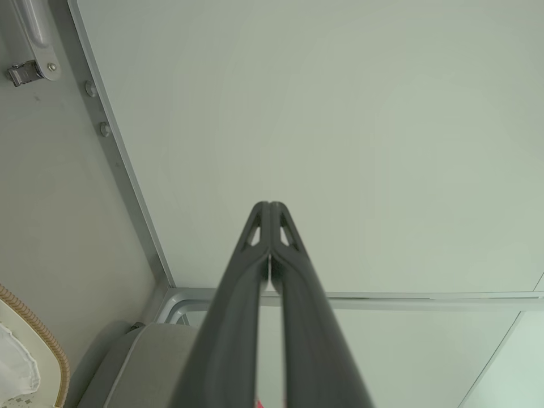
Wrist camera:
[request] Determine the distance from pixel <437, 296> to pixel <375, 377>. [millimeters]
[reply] 474mm
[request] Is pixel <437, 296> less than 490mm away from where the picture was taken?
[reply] no
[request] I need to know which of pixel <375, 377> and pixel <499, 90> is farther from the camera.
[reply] pixel <375, 377>
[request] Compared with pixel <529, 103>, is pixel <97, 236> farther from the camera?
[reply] yes
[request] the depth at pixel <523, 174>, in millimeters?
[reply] 592mm
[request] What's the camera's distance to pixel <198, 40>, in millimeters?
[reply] 525mm
